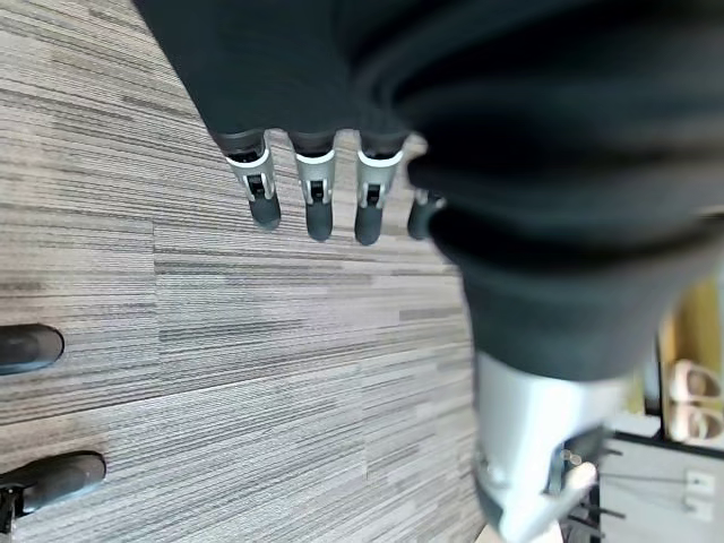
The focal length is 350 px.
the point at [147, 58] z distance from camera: 55 centimeters.
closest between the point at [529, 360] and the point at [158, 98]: The point at [529, 360].
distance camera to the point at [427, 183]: 7 centimeters.
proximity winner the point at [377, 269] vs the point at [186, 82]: The point at [186, 82].
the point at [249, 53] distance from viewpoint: 7 centimeters.
